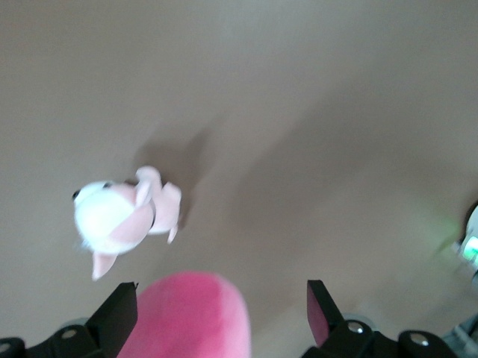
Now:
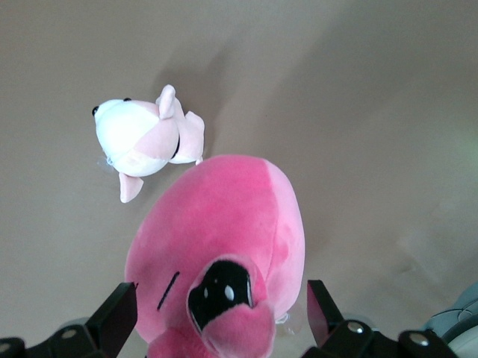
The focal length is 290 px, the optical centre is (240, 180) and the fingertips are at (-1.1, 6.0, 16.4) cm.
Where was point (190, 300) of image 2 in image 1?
out of view
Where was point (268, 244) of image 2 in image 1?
out of view
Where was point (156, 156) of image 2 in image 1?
[130, 241]
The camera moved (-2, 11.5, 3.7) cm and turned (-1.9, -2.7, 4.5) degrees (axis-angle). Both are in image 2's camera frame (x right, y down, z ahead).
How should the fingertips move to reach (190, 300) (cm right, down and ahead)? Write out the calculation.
Match in image 1: out of view, so can't triangulate
Estimated depth ≈ 14.9 cm
Right of the camera = (x − centre x) × depth ÷ focal length = (190 − 240) × 14.9 ÷ 290 = -2.6 cm
Down from the camera = (y − centre y) × depth ÷ focal length = (300 − 180) × 14.9 ÷ 290 = 6.2 cm
From the fingertips = (right, down, depth) − fingertips = (-2.6, 6.2, 14.9) − (-1.1, 6.0, 16.4) = (-1.5, 0.2, -1.5) cm
Would the fingertips close on that exact spot? yes
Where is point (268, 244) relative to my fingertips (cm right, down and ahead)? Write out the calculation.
Match in image 1: out of view, so can't triangulate
Estimated depth ≈ 17.4 cm
Right of the camera = (x − centre x) × depth ÷ focal length = (268 − 240) × 17.4 ÷ 290 = 1.7 cm
Down from the camera = (y − centre y) × depth ÷ focal length = (244 − 180) × 17.4 ÷ 290 = 3.8 cm
From the fingertips = (right, down, depth) − fingertips = (1.7, 3.8, 17.4) − (-1.1, 6.0, 16.4) = (2.8, -2.2, 1.0) cm
Would the fingertips close on that exact spot? no
